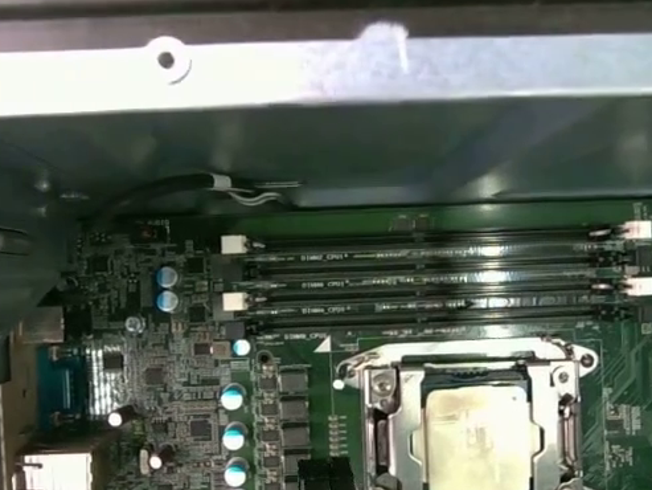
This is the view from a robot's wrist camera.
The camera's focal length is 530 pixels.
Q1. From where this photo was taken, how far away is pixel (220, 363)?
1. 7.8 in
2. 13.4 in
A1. 1

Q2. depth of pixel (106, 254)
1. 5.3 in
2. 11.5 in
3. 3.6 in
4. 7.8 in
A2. 4

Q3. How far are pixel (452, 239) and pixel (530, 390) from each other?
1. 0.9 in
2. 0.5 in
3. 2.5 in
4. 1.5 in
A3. 3

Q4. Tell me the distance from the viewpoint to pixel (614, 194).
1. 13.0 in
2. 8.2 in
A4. 2

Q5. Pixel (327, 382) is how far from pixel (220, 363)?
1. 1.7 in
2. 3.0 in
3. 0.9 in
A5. 1

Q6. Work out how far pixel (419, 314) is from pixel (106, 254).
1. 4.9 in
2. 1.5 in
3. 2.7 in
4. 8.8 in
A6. 1

